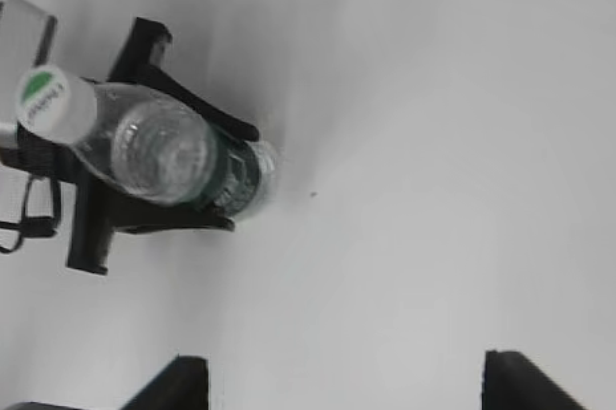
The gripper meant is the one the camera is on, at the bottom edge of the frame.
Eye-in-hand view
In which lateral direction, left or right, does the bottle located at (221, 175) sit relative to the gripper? Left
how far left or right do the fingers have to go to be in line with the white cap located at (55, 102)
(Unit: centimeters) Left 13.0 cm
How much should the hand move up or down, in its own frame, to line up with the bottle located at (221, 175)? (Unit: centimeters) Down 3.8 cm
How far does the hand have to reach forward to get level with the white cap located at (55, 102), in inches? 8.3 in
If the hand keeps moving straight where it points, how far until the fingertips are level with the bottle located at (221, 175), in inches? 10.8 in
